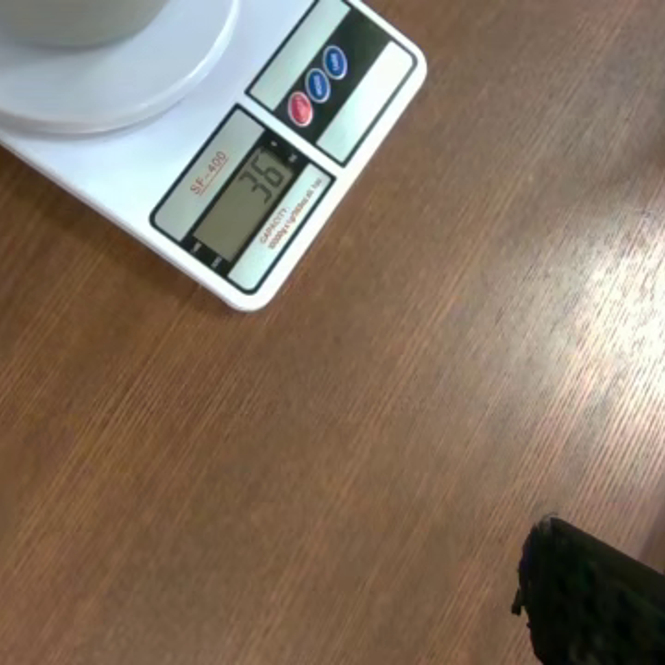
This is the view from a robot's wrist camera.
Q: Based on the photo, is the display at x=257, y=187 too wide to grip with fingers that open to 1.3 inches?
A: No.
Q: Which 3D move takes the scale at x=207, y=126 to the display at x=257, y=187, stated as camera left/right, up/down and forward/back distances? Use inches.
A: Right 1 inch, then down 1 inch, then forward 0 inches.
